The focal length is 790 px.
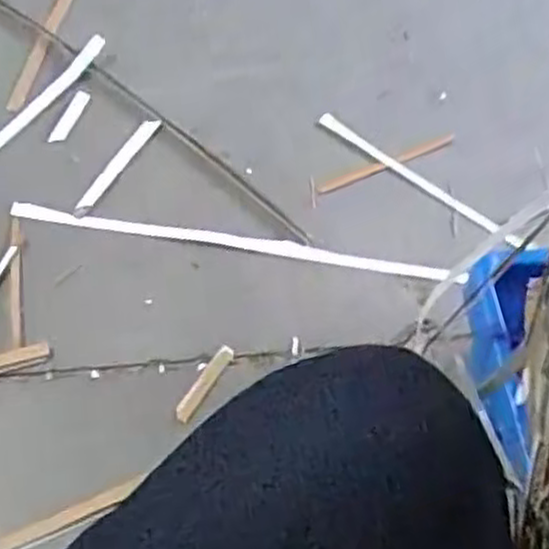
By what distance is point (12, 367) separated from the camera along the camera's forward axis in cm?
74.7

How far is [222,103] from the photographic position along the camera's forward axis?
1.078 metres

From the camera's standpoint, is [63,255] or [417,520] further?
[63,255]

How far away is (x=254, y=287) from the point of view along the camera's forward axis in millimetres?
808

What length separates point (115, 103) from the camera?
0.925 meters

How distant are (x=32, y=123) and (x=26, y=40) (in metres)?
0.175

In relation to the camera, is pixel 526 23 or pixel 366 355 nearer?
pixel 366 355

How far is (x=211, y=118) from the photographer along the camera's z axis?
1.108 m

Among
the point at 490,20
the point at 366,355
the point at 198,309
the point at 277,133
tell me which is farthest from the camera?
the point at 277,133

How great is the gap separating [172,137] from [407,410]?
1.814 feet

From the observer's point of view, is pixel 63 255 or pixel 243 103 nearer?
pixel 63 255

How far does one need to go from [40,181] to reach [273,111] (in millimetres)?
387

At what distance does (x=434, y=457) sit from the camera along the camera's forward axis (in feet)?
1.247

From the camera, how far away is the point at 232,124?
1.126 metres

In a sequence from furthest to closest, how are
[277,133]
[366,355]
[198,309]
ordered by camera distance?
1. [277,133]
2. [198,309]
3. [366,355]

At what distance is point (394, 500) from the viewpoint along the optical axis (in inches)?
15.15

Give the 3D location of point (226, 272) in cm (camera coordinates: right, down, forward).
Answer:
(-4.9, -0.2, 80.6)

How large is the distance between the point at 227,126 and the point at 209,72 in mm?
116

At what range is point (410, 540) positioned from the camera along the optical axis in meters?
0.387

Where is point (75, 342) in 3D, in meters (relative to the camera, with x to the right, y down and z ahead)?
(-0.200, 0.068, 0.786)

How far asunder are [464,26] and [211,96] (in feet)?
1.131

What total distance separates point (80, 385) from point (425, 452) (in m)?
0.451

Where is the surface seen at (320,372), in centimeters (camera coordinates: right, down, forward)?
(2.1, 4.4, 35.8)
